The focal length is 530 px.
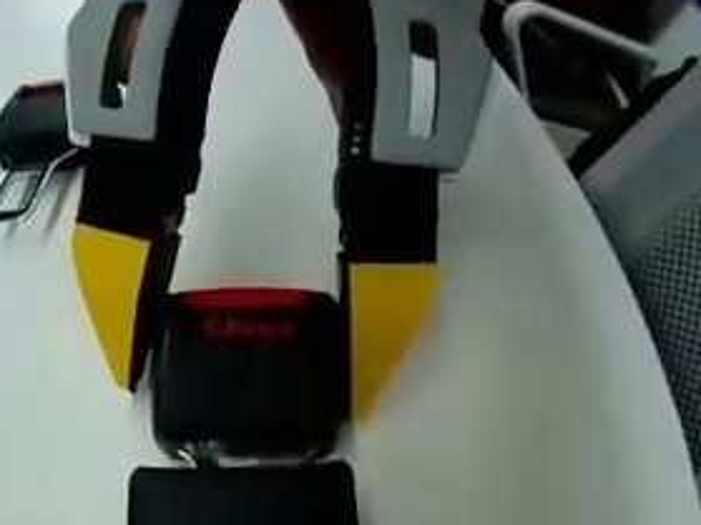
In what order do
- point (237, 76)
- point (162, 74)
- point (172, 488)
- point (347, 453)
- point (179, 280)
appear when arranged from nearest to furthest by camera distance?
1. point (172, 488)
2. point (162, 74)
3. point (347, 453)
4. point (179, 280)
5. point (237, 76)

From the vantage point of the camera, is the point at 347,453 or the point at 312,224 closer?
the point at 347,453

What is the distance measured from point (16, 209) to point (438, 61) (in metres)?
0.161

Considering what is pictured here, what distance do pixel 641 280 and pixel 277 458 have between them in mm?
183

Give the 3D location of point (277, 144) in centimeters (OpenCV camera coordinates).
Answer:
(-2.9, -5.1, 22.2)

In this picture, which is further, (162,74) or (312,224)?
(312,224)

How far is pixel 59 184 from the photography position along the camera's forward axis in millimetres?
194

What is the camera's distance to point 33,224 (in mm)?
179

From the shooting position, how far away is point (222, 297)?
0.136 meters

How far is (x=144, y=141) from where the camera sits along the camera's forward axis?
120 millimetres

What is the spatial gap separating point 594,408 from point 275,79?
0.203 meters

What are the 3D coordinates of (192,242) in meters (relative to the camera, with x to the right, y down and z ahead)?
(-0.054, -0.008, 0.181)

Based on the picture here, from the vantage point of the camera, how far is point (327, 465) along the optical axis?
106mm

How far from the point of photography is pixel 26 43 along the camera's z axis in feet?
0.922

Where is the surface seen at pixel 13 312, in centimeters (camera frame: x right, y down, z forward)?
(-11.1, 1.2, 15.3)

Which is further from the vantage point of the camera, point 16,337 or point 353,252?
point 16,337

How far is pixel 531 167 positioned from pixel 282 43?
5.78 inches

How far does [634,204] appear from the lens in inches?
8.79

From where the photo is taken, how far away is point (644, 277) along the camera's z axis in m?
0.218

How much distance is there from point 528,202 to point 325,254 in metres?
0.098

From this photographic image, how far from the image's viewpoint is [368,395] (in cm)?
13.8

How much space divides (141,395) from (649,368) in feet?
0.592

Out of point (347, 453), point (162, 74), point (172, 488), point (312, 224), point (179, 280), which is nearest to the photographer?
point (172, 488)
